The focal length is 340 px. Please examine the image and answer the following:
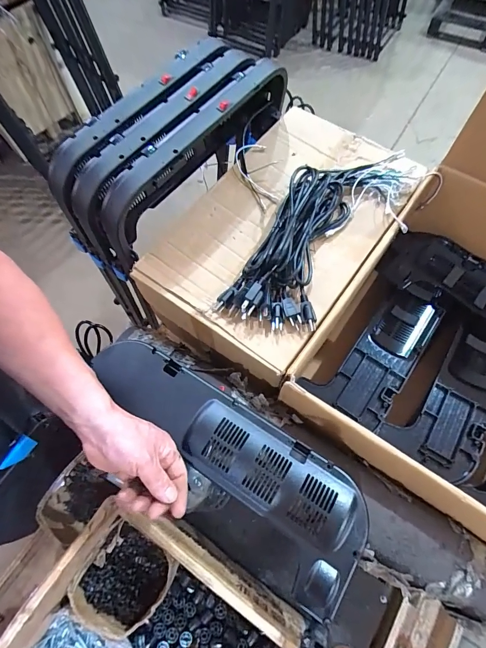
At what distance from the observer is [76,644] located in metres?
0.559

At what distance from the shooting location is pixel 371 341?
684 mm

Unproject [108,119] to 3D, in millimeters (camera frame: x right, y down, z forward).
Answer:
(-238, -361, 595)

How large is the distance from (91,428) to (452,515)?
0.523 meters

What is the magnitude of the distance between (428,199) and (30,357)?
0.780 metres

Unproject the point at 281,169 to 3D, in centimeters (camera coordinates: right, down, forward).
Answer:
(7.9, -32.3, 70.3)

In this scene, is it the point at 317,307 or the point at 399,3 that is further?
the point at 399,3

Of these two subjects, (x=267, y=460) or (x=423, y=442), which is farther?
(x=423, y=442)

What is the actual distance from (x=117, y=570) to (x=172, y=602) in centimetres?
11.0

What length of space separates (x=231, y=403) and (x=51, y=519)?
1.480ft

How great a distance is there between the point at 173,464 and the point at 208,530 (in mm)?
332

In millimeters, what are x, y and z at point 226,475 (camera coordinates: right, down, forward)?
(-23, 214, 477)

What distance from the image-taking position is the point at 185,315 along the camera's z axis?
0.596m

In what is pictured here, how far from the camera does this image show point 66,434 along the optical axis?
24.89 inches

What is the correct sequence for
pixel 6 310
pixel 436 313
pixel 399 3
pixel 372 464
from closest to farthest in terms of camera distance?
pixel 6 310
pixel 372 464
pixel 436 313
pixel 399 3

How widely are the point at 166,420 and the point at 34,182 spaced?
2134mm

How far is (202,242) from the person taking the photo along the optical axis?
0.651m

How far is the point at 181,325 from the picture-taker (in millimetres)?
668

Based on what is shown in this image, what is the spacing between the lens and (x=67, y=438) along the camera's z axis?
2.084 feet

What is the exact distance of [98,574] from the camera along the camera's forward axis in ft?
1.922

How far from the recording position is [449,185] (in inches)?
26.34

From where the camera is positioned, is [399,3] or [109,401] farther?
[399,3]

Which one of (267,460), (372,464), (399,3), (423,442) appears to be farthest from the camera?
(399,3)
